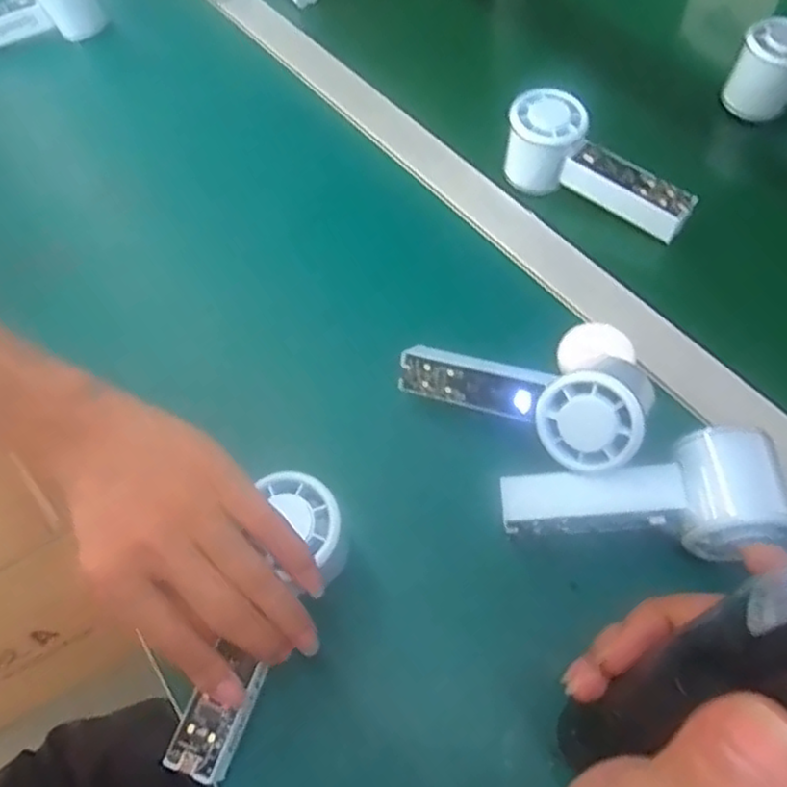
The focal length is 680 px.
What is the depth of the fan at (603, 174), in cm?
52.6
